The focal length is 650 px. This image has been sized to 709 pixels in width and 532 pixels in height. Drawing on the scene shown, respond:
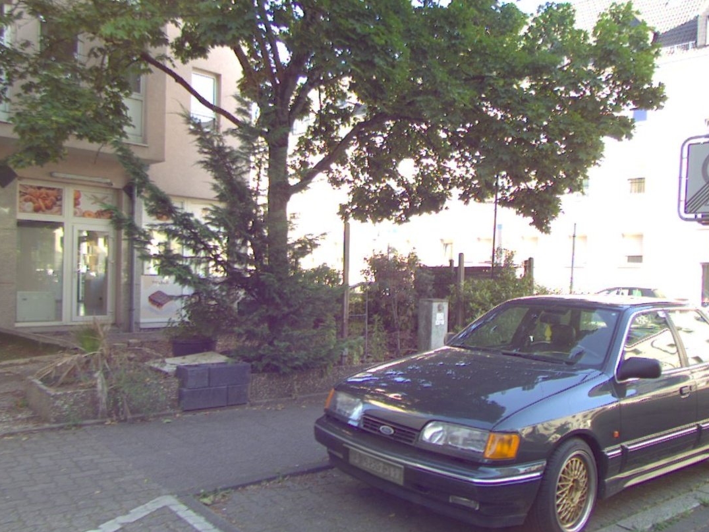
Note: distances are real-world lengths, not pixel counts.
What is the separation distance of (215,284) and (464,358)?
3.24 metres

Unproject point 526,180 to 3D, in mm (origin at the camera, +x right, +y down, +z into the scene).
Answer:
(3115, -1488, 12127)

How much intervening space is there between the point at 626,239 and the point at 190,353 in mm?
27394

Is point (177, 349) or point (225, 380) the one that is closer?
point (225, 380)

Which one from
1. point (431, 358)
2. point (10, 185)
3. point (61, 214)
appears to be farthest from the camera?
point (61, 214)

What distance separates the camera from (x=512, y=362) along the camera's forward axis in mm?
4419

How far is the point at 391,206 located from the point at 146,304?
631cm

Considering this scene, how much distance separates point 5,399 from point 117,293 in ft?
28.4

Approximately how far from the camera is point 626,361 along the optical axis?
14.5ft

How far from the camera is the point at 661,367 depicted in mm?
4691

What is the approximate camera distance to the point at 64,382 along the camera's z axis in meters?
6.17

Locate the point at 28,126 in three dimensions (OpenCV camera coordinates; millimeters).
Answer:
(-3418, -1408, 6740)

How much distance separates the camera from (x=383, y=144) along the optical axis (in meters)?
13.4

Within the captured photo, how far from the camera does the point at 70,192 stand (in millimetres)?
14003

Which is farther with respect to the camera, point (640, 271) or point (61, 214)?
point (640, 271)

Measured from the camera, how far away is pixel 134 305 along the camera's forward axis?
14.8m

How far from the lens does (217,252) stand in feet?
23.4

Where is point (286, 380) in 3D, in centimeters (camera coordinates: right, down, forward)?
(-76, 123, 722)

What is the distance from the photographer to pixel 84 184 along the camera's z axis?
14.2 m

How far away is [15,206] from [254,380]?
8665 mm

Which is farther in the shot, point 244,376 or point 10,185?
point 10,185

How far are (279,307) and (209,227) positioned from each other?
50.8 inches

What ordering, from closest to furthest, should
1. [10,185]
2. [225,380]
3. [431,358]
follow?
1. [431,358]
2. [225,380]
3. [10,185]
